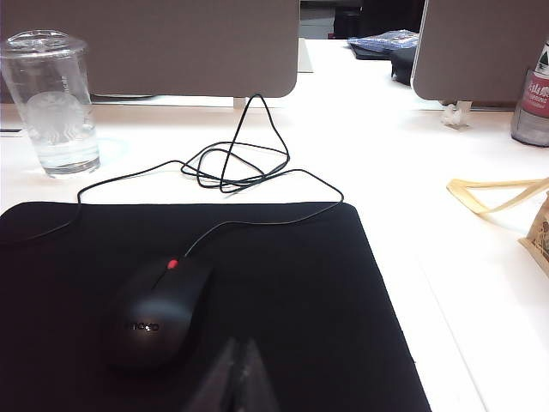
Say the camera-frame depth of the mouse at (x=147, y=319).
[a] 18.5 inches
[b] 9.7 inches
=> b
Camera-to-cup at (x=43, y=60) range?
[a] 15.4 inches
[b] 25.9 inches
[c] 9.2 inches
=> a
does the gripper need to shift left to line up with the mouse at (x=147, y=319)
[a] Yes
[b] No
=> a
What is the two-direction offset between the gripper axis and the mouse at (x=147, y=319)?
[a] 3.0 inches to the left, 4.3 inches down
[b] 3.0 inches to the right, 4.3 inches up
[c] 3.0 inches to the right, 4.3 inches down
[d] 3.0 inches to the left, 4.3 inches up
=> a
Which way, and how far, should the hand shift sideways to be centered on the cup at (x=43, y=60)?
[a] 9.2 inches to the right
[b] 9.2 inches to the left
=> b
